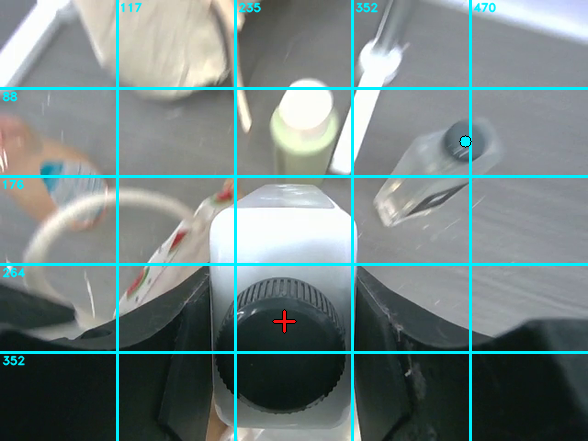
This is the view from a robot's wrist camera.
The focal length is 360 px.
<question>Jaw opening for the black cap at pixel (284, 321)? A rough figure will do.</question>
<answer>3 cm</answer>
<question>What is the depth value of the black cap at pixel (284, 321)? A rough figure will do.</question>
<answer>9 cm</answer>
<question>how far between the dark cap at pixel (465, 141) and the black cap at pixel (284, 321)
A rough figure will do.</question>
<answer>28 cm</answer>
